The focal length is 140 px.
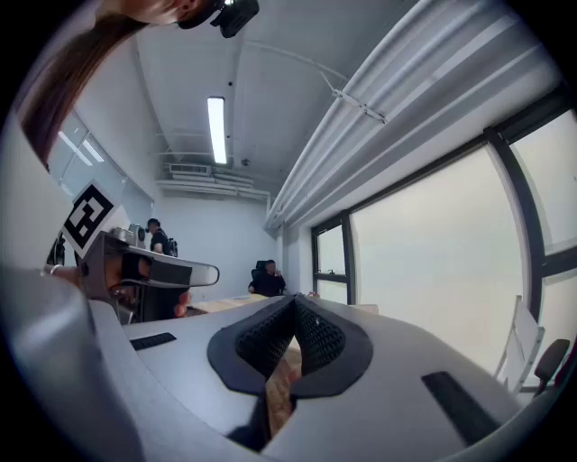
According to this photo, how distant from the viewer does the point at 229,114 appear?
65.50 inches

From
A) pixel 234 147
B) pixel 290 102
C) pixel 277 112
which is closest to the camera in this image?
pixel 290 102

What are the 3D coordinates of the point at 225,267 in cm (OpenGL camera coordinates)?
(-148.5, -83.7, -273.9)

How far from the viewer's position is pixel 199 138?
2.02 metres

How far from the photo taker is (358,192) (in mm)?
1283

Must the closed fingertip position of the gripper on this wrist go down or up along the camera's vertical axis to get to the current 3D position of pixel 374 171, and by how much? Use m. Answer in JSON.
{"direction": "up", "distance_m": 0.538}

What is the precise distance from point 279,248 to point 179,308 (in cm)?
280.8

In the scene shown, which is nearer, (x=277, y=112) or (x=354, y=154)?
(x=354, y=154)

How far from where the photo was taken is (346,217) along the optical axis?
5.531ft

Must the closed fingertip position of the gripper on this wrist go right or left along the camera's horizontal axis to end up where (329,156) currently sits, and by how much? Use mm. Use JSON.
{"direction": "right", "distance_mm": 320}

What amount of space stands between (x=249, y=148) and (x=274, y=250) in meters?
2.31

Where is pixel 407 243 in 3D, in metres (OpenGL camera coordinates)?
(0.988, -0.121, -0.976)

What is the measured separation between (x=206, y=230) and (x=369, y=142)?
10.787ft

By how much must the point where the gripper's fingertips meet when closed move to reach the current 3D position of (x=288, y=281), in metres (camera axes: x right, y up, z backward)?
(-0.093, -1.017, -2.600)

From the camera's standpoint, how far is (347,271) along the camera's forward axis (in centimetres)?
154.3

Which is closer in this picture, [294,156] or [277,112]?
[277,112]

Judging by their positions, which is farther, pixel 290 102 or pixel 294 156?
pixel 294 156

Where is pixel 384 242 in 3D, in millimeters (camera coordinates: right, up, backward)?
(903, -130, -1210)

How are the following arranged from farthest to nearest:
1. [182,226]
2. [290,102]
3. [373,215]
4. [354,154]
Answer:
[182,226] > [290,102] > [373,215] > [354,154]

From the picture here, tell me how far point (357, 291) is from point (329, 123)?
1.68 m

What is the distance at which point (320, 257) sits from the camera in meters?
2.32

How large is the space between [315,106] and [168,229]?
3770 millimetres

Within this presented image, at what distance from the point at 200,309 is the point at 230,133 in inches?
104.86

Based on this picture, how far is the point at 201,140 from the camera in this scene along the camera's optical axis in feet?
6.78

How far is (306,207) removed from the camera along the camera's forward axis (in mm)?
2231

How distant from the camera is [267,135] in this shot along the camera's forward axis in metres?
2.14

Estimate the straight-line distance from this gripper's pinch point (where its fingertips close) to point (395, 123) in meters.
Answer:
1.27
